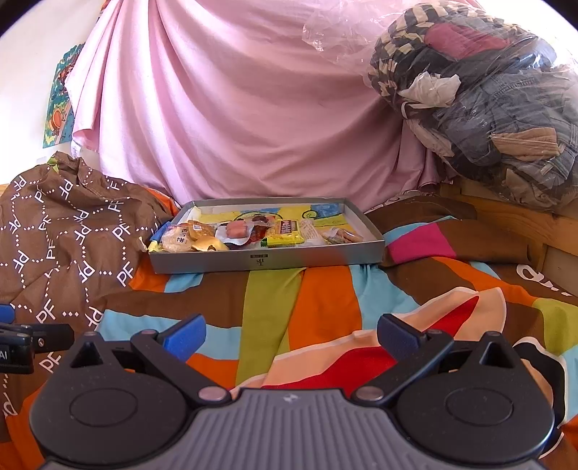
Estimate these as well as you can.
Give the depth of the spot at pixel 486,189 relative to the camera. Roughly is fine. Answer in a sentence. -> It's 19 in away.
Please determine whether the spot at pixel 422,281 is closer to the camera than the spot at pixel 283,383. -> No
Give a pixel on a pink sheet, and its distance along the optical axis in inches. -> 234,119, 22 in
Find a grey tray. Give the pixel, then the depth in inches. -> 267,258, 14 in
